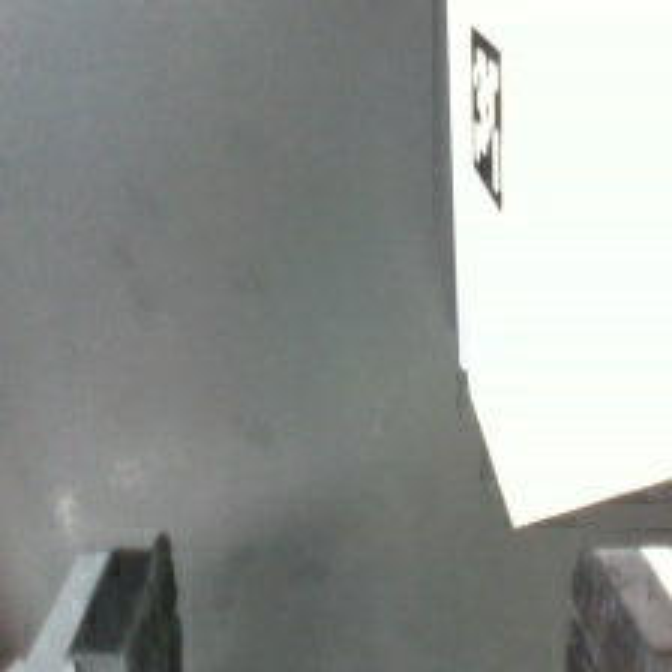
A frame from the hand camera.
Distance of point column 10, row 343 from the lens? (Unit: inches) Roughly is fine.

5 inches

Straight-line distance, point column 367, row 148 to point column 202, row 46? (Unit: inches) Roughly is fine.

2 inches

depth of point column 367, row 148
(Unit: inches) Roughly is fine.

5 inches

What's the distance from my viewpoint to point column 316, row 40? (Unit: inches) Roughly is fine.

5 inches

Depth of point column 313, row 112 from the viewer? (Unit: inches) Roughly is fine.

5 inches

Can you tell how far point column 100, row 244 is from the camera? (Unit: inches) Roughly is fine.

5 inches

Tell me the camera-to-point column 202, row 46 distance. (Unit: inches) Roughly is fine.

5 inches

